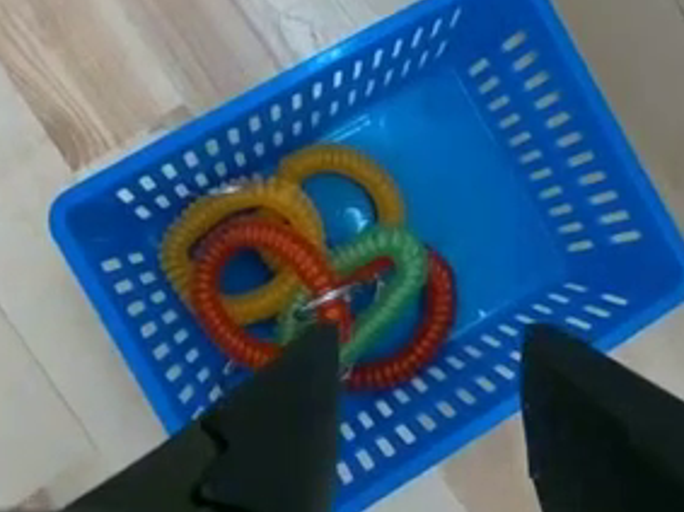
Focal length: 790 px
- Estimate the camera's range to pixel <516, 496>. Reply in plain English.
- Looks like 28.1 cm.
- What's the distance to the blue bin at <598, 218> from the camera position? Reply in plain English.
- 25.2 cm, roughly.
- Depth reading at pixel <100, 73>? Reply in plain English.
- 26.4 cm.
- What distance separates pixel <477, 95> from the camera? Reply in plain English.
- Roughly 27.4 cm.
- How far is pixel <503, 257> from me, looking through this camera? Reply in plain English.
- I'd say 27.9 cm.
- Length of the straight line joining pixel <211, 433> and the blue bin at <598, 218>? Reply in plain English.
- Looks like 20.5 cm.
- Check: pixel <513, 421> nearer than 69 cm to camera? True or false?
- true
